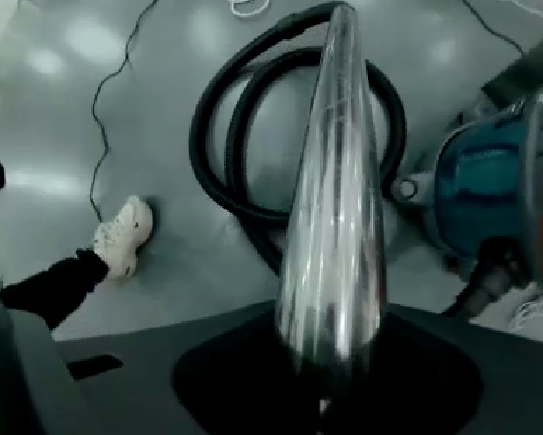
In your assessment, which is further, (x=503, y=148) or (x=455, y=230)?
(x=455, y=230)

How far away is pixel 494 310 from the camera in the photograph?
0.425 m

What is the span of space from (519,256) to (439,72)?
0.539 metres

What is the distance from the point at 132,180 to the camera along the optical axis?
0.589 metres

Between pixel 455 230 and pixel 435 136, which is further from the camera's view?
pixel 435 136

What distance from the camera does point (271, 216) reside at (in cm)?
45.2

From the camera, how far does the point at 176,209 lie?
0.567 meters

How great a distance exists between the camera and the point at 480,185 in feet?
0.730

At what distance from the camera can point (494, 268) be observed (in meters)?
0.193

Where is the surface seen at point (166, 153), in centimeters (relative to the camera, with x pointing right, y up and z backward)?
(-29.0, 16.4, -55.9)

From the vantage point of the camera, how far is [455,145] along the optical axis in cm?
29.4

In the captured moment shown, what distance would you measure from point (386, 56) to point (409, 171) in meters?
0.329

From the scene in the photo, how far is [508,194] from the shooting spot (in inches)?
6.74

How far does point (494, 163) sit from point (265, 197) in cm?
46.4

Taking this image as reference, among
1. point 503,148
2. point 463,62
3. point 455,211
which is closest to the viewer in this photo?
point 503,148

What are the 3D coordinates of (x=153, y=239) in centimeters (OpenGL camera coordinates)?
(-33.0, -6.3, -59.0)

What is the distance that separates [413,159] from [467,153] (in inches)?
7.39
